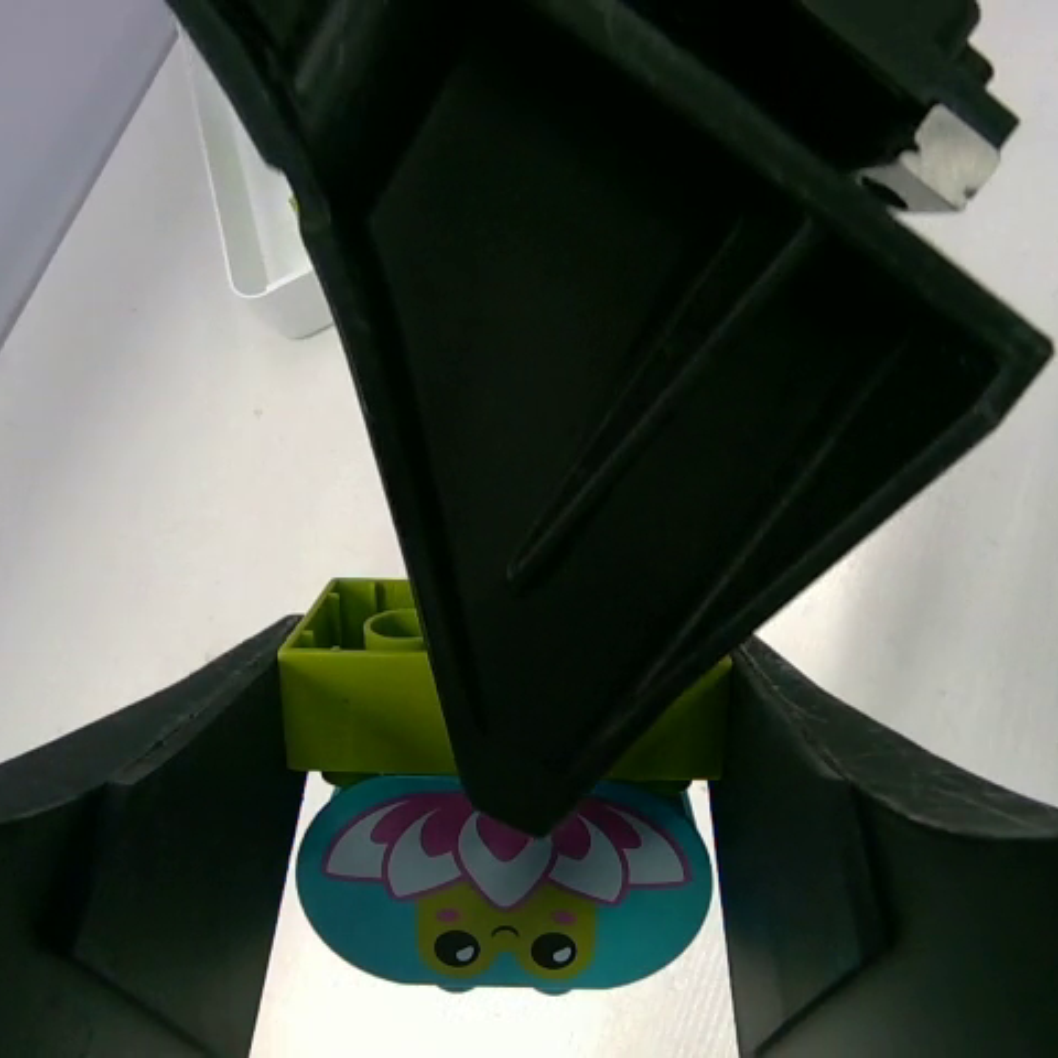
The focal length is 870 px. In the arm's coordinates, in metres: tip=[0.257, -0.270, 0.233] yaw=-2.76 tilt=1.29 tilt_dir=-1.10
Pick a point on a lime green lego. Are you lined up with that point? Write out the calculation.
Lime green lego: pixel (362, 695)
Spot straight below the gripper: (679, 787)
Offset right in the image ≈ -0.009 m
Offset up in the image ≈ -0.016 m (as if seen from straight overhead; perspective puts the point's pixel above the landing spot)
Image right, in the arm's axes = (cos(yaw), sin(yaw)) = (cos(-2.76), sin(-2.76)) = (-0.928, -0.372)
Image up, in the arm's axes = (-sin(yaw), cos(yaw)) = (0.372, -0.928)
Move = offset right · image right + offset up · image up = -0.009 · (-0.928, -0.372) + (-0.016) · (0.372, -0.928) = (0.002, 0.018) m
Target = tip + move = (0.257, -0.270) + (0.002, 0.018) = (0.259, -0.252) m
Distance to move = √(0.002² + 0.018²) = 0.018 m
Lined up (within 0.02 m)? 0.018 < 0.02, so yes
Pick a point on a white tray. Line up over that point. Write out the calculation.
White tray: pixel (256, 254)
Spot straight below the gripper: (679, 787)
Offset right in the image ≈ -0.219 m
Offset up in the image ≈ 0.300 m
Image right, in the arm's axes = (cos(yaw), sin(yaw)) = (cos(-2.76), sin(-2.76)) = (-0.928, -0.372)
Image up, in the arm's axes = (-sin(yaw), cos(yaw)) = (0.372, -0.928)
Move = offset right · image right + offset up · image up = -0.219 · (-0.928, -0.372) + 0.300 · (0.372, -0.928) = (0.315, -0.197) m
Target = tip + move = (0.257, -0.270) + (0.315, -0.197) = (0.572, -0.467) m
Distance to move = √(0.315² + (-0.197)²) = 0.372 m
Lined up to begin with (within 0.02 m)? 0.372 ≥ 0.02, so no
